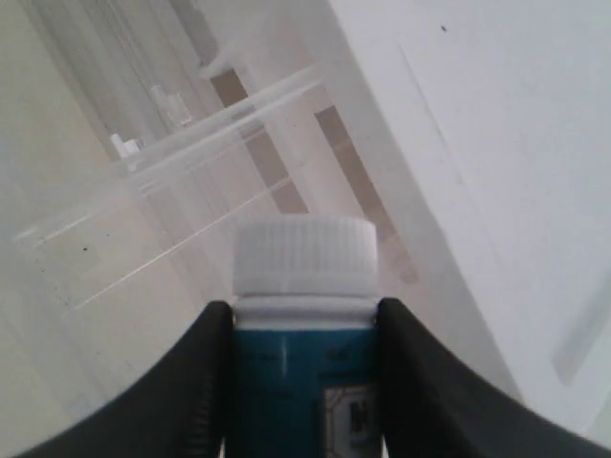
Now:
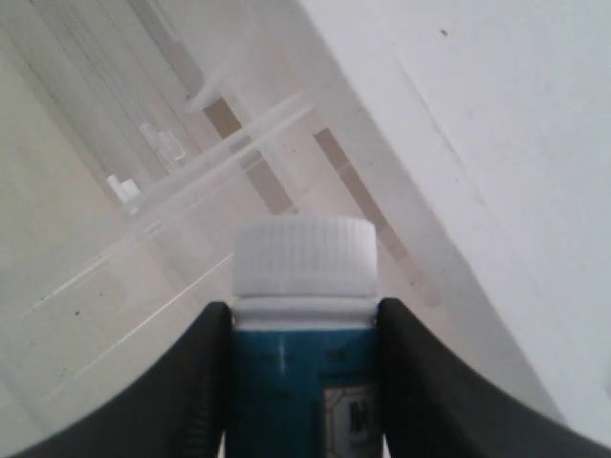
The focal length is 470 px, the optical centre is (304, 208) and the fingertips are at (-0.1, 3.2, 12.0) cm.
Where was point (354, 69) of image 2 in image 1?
[363, 53]
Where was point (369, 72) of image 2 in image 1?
[376, 57]
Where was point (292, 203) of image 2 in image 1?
[287, 174]
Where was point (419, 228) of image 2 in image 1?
[408, 208]
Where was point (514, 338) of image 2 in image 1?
[486, 322]
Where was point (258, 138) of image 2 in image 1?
[262, 108]
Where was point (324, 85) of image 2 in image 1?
[333, 64]
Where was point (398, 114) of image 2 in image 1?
[397, 98]
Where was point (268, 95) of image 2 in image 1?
[277, 69]
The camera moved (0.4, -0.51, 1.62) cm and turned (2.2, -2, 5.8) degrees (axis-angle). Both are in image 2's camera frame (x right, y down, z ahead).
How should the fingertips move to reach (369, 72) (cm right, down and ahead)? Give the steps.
In image 1: (376, 57)
Lens distortion: small
Corrected for the turn = (376, 57) rotated by (-2.2, 2, -5.8) degrees = (377, 69)
Parallax in x = 377 - 369 = 8 px, too small to triangulate
Depth: about 12.5 cm
Right of the camera = (x - centre x) * depth / focal length = (369 - 304) * 12.5 / 470 = 1.7 cm
Down from the camera = (y - centre y) * depth / focal length = (72 - 208) * 12.5 / 470 = -3.6 cm
Offset = (right, down, depth) - fingertips = (1.7, -3.6, 12.5) - (-0.1, 3.2, 12.0) = (1.8, -6.8, 0.5) cm
Between the fingers? no
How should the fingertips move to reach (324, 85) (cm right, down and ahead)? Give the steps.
In image 1: (333, 64)
Lens distortion: small
Corrected for the turn = (333, 64) rotated by (-2.2, 2, -5.8) degrees = (335, 80)
Parallax in x = 335 - 324 = 11 px
Pixels from centre = 335 - 304 = 31 px
Depth = (focal length * move right - pixels from centre * move ahead) / parallax = (470 * 0.4 - 31 * 1.62) / 11 = (188 - 50.22) / 11 = 137.78 / 11 = 12.5 cm
Right of the camera = (x - centre x) * depth / focal length = (324 - 304) * 12.5 / 470 = 0.5 cm
Down from the camera = (y - centre y) * depth / focal length = (85 - 208) * 12.5 / 470 = -3.3 cm
Offset = (right, down, depth) - fingertips = (0.5, -3.3, 12.5) - (-0.1, 3.2, 12.0) = (0.6, -6.5, 0.5) cm
Between the fingers? no
